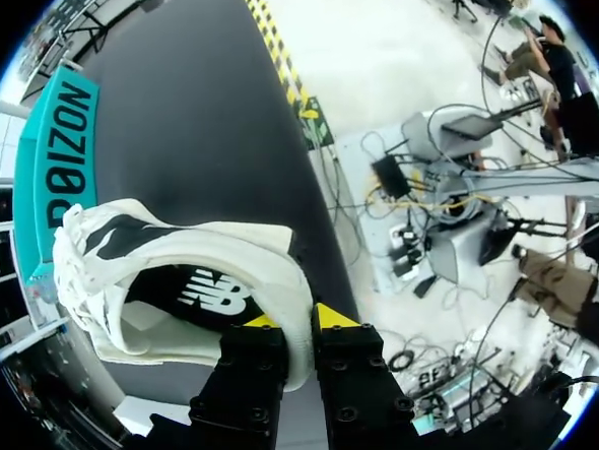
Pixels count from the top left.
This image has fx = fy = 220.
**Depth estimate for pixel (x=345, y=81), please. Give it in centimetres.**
about 99 centimetres

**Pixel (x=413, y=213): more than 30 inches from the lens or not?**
yes

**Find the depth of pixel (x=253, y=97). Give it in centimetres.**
about 26 centimetres

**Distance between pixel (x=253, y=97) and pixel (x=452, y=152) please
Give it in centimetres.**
about 82 centimetres

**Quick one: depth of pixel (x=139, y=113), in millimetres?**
about 263 millimetres

